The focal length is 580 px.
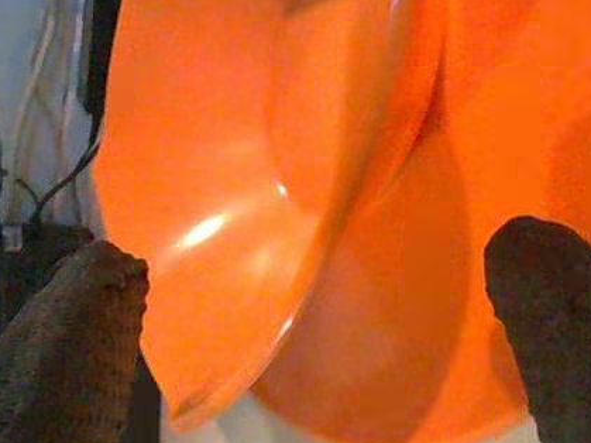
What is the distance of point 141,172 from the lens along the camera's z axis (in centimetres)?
24.2

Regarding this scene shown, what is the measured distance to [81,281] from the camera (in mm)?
82

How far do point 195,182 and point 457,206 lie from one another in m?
0.126

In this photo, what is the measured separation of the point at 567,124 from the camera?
0.114m

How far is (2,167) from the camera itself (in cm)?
52.3

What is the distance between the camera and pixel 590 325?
7.2 cm

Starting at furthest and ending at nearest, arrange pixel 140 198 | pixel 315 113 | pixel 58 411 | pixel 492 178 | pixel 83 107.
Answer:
pixel 83 107 → pixel 140 198 → pixel 315 113 → pixel 492 178 → pixel 58 411

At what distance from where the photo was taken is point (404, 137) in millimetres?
151

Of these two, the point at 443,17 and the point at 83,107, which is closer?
the point at 443,17

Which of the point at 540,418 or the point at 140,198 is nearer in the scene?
the point at 540,418

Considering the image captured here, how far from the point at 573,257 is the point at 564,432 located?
0.024m

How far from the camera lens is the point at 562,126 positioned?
116 millimetres

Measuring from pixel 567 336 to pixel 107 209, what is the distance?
0.667 ft

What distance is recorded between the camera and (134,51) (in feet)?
0.762

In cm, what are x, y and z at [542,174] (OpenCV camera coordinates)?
(5.2, -1.0, 12.2)

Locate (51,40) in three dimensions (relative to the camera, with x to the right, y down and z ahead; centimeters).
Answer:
(-20.9, -15.4, 47.4)

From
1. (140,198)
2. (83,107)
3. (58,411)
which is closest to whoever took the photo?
(58,411)

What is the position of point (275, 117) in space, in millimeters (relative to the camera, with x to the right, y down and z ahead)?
(-8, -40, 225)

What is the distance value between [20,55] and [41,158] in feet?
0.329

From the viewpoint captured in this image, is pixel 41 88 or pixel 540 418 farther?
pixel 41 88

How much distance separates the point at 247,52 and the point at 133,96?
54 millimetres

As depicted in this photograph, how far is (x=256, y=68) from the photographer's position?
8.87 inches
